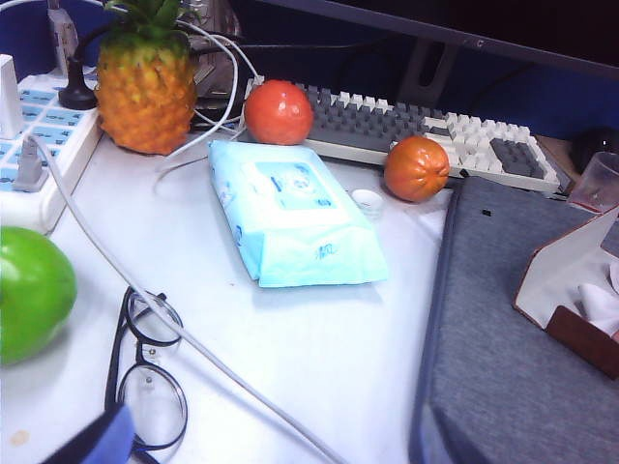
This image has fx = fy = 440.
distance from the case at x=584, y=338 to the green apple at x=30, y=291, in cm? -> approx. 37.8 centimetres
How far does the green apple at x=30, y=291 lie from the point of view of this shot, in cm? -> approx. 24.1 centimetres
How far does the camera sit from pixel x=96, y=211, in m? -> approx. 0.401 metres
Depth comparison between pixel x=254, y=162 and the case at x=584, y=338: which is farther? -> pixel x=254, y=162
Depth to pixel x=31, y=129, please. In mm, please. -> approx. 427 millimetres
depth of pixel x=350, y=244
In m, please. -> approx. 0.377 metres
